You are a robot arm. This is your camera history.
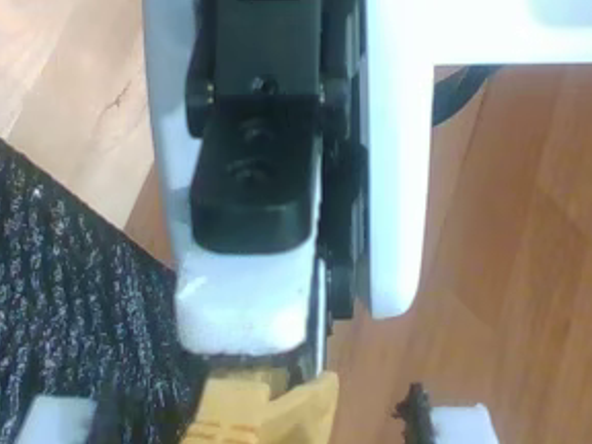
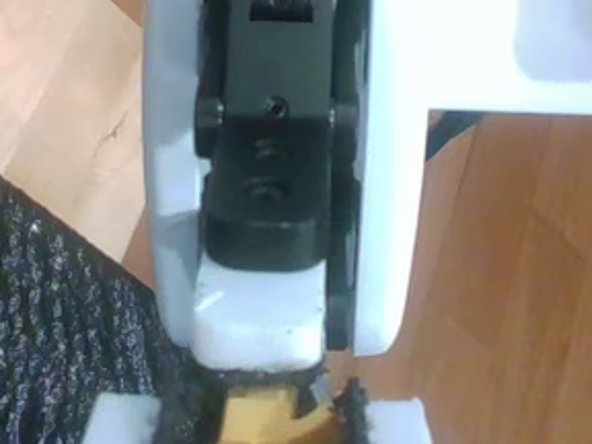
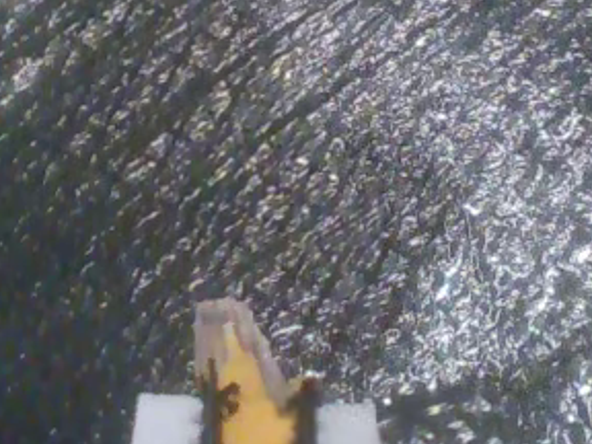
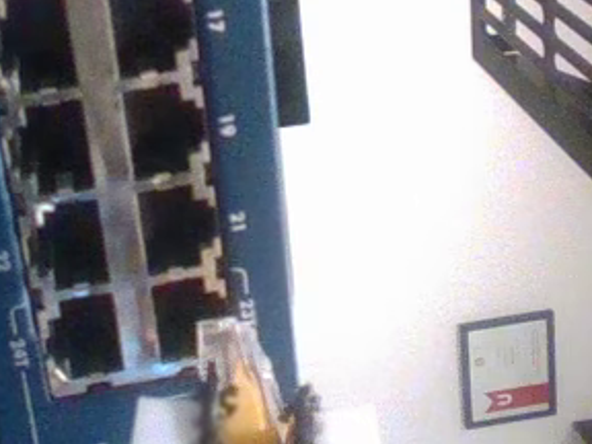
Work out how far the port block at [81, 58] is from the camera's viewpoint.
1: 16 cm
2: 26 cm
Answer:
1: 16 cm
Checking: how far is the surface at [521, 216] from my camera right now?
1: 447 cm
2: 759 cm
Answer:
1: 447 cm
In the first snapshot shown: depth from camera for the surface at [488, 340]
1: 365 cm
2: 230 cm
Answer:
2: 230 cm
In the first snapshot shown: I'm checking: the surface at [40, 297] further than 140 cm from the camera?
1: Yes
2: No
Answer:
2: No
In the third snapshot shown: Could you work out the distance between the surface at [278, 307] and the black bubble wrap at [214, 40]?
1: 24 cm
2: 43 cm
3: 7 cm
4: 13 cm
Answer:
3: 7 cm
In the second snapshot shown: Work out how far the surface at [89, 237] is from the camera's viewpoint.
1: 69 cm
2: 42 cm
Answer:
1: 69 cm
